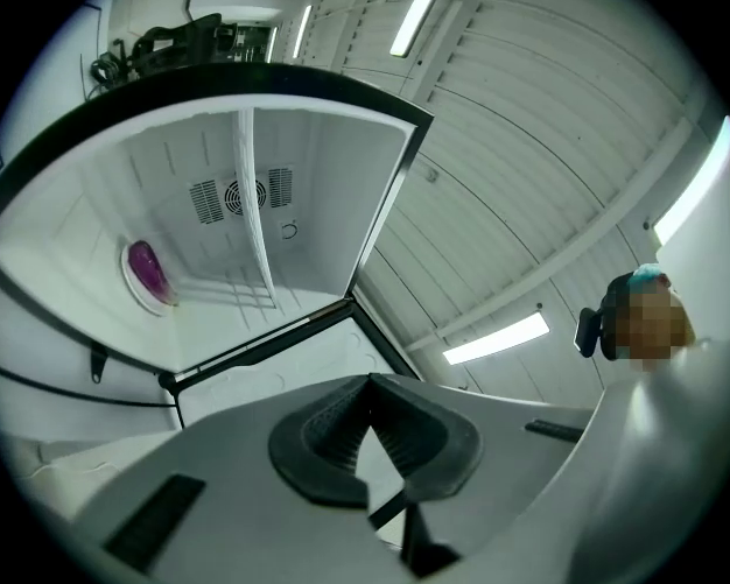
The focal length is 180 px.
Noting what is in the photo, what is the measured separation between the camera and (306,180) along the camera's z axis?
1.104ft

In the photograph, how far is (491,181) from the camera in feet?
4.032

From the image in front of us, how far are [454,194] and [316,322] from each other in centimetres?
188.1

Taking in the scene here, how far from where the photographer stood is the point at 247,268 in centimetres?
40.7

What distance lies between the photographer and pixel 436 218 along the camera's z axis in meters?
1.829

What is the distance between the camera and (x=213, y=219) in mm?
289

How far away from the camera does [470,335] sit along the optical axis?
1.977 meters

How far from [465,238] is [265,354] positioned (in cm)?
194.6

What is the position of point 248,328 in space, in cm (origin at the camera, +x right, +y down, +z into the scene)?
(-25.0, 7.8, 33.9)

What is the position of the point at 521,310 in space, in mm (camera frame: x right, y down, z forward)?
(1538, 186, 1403)

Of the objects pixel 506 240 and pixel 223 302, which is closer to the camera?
pixel 223 302

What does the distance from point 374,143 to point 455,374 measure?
9.636ft

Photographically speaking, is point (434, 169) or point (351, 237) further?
point (434, 169)

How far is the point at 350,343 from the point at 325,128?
416 millimetres

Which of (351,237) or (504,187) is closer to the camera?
(351,237)

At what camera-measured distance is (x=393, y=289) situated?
287.7 cm

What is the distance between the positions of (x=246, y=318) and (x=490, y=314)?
6.955ft

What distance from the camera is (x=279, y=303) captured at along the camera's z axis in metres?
0.388

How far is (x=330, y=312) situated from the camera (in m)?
0.413

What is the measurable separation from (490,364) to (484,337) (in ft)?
2.171

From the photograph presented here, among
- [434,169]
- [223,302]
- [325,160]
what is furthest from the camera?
[434,169]

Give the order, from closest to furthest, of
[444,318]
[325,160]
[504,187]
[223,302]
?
1. [325,160]
2. [223,302]
3. [504,187]
4. [444,318]

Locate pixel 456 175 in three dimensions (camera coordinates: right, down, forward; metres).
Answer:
(0.907, -1.159, 1.455)
